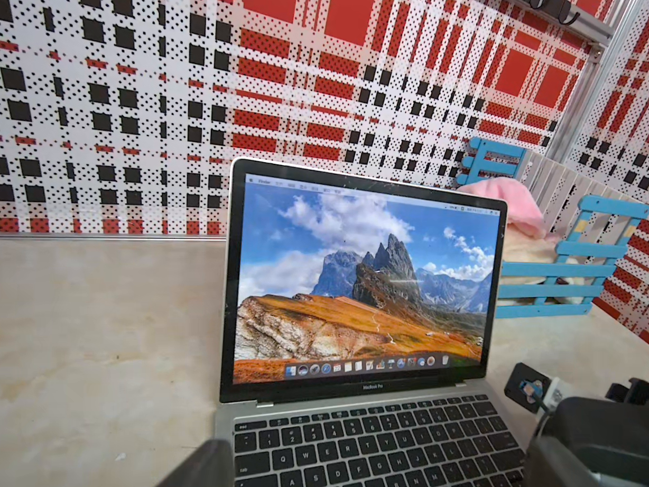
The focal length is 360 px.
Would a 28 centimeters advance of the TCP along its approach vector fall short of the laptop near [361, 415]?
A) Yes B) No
B)
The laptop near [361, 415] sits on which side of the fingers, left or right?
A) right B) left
B)
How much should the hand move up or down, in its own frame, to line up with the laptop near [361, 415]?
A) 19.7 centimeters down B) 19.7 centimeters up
A)
